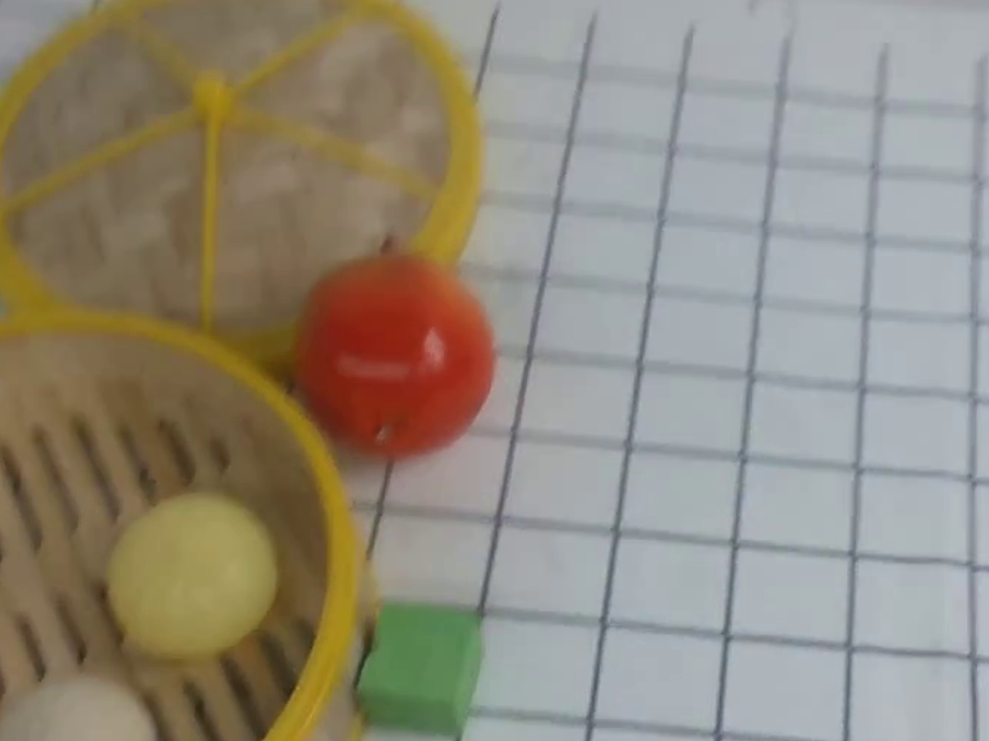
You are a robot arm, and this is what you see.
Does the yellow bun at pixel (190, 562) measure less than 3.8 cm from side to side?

No

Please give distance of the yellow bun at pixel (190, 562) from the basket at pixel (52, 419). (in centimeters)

11.4

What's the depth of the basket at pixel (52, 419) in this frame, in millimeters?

529

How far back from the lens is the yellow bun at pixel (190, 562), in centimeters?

46.4

